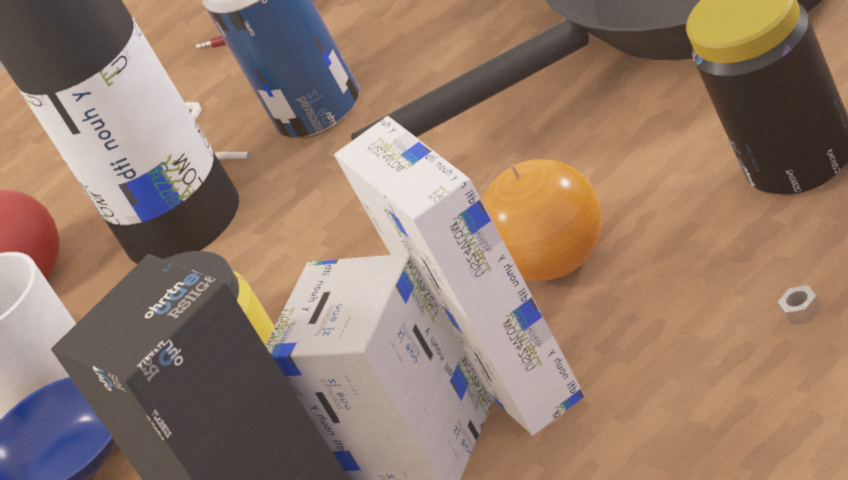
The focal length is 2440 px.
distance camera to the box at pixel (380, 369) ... 1.3 metres
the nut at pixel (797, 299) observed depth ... 1.4 metres
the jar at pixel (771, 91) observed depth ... 1.4 metres
